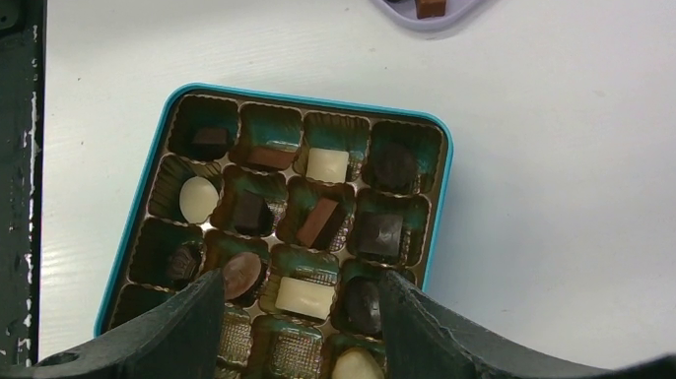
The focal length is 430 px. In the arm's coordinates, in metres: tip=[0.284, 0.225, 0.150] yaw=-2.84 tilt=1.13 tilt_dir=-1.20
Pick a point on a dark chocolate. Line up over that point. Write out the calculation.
Dark chocolate: pixel (325, 219)
Going straight down, the gripper lands at: (328, 302)
Error right in the image ≈ -0.001 m
Error up in the image ≈ 0.052 m
Image right, in the arm's axes = (cos(yaw), sin(yaw)) = (cos(-2.84), sin(-2.84)) = (-0.955, -0.297)
Image up, in the arm's axes = (-sin(yaw), cos(yaw)) = (0.297, -0.955)
Move = error right × image right + error up × image up = -0.001 × (-0.955, -0.297) + 0.052 × (0.297, -0.955) = (0.016, -0.049) m
Goal = tip + move = (0.284, 0.225) + (0.016, -0.049) = (0.300, 0.176) m
Distance to move = √(0.016² + (-0.049)²) = 0.052 m
Lined up before the move (within 0.02 m)? 0.052 ≥ 0.02, so no
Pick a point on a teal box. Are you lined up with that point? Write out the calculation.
Teal box: pixel (281, 347)
Going straight down, the gripper lands at: (328, 302)
Error right in the image ≈ -0.032 m
Error up in the image ≈ -0.028 m
Image right, in the arm's axes = (cos(yaw), sin(yaw)) = (cos(-2.84), sin(-2.84)) = (-0.955, -0.297)
Image up, in the arm's axes = (-sin(yaw), cos(yaw)) = (0.297, -0.955)
Move = error right × image right + error up × image up = -0.032 × (-0.955, -0.297) + (-0.028) × (0.297, -0.955) = (0.022, 0.036) m
Goal = tip + move = (0.284, 0.225) + (0.022, 0.036) = (0.306, 0.261) m
Distance to move = √(0.022² + 0.036²) = 0.042 m
Lined up (within 0.02 m)? 0.042 ≥ 0.02, so no
